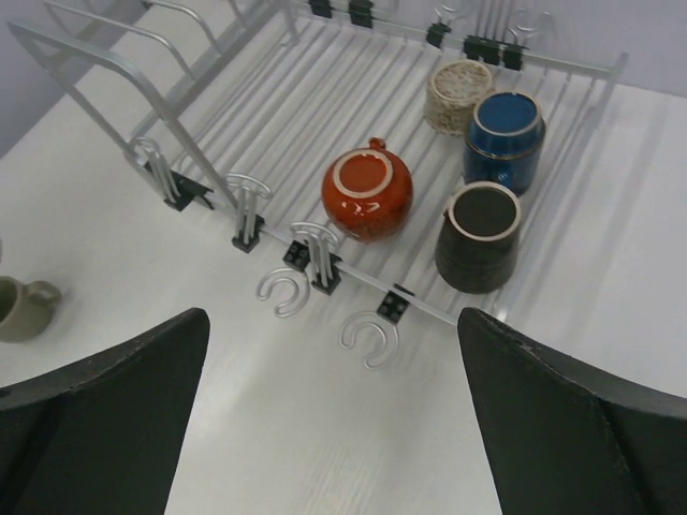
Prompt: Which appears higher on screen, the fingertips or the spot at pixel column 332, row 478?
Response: The fingertips are higher in the picture.

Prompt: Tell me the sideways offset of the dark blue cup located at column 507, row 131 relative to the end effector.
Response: Probably 13.0 cm to the right.

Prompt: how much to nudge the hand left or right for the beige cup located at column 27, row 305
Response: Close to 32.9 cm to the left.

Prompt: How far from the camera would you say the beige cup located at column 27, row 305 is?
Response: The depth is 43.8 cm.

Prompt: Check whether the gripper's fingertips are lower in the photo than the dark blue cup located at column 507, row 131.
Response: Yes.

